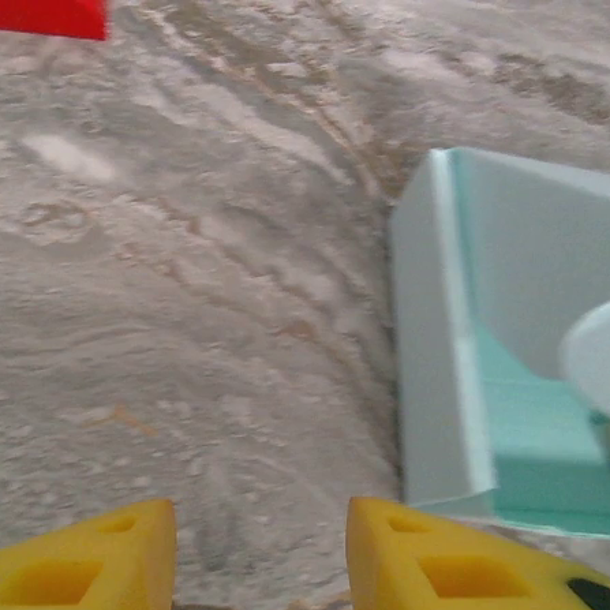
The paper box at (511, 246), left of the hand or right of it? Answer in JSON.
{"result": "right"}
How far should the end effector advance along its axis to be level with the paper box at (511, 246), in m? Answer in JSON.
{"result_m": 0.07}
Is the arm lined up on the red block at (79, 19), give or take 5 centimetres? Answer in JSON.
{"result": false}
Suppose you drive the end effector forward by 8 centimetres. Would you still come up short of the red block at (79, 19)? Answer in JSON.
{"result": true}
